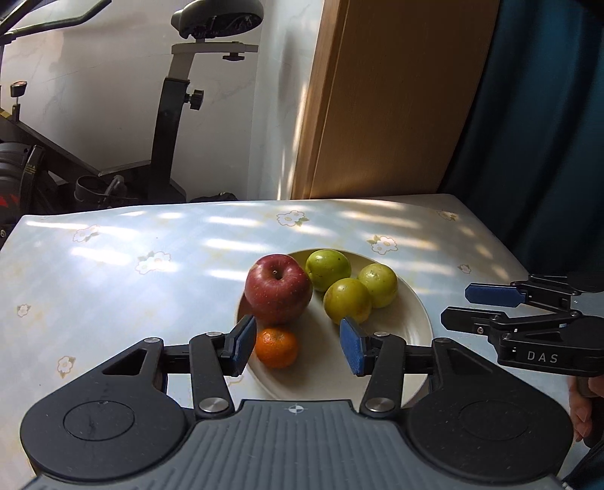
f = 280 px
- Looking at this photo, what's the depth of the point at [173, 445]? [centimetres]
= 4.4
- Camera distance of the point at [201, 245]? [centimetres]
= 34.0
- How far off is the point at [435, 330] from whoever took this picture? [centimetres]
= 29.3
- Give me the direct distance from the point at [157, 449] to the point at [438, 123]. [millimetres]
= 568
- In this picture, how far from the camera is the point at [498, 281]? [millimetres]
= 372
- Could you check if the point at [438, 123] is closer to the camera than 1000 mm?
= Yes.
